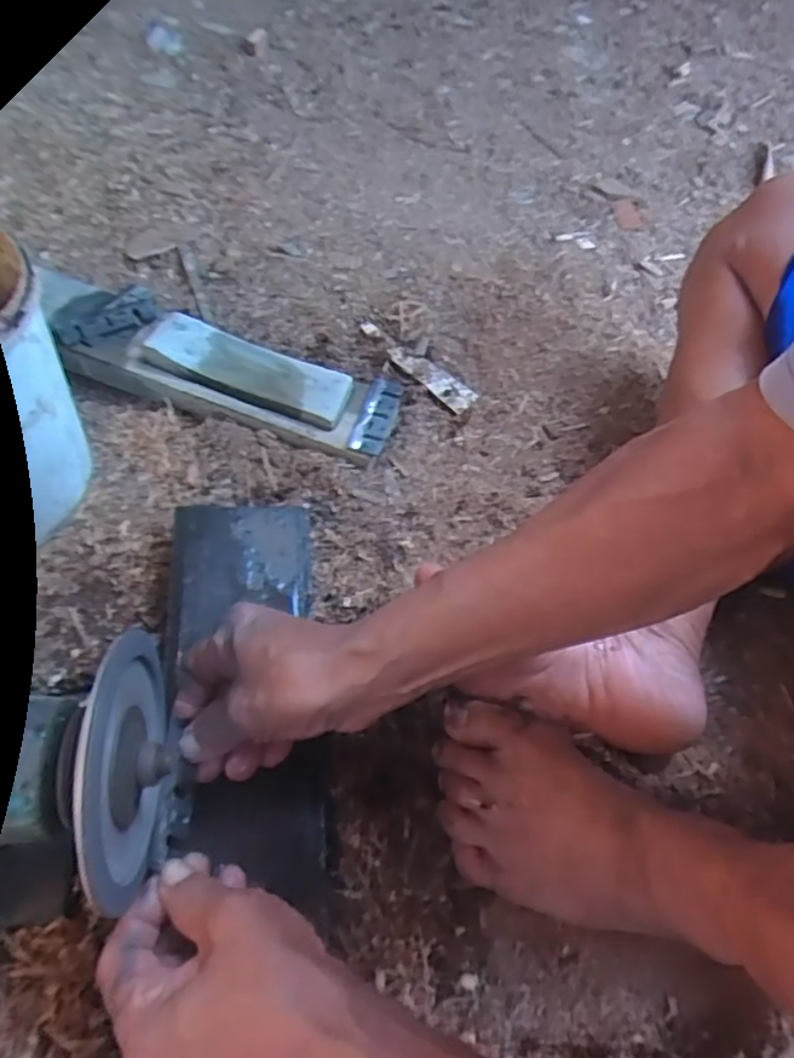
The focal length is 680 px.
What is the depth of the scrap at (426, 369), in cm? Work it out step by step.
Endpoints: (364, 322), (470, 409)
Real size ~ 13.5 cm
Size in the image = sqrt((470 - 364)**2 + (409 - 322)**2) = 137 px
Depth = focal length * real size / size in the image = 680 * 13.5 / 137 = 67.0 cm
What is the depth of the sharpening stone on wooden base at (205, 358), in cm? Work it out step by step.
Endpoints: (51, 312), (392, 435)
Real size ~ 32.3 cm
Size in the image = sqrt((392 - 51)**2 + (435 - 312)**2) = 363 px
Depth = focal length * real size / size in the image = 680 * 32.3 / 363 = 60.5 cm
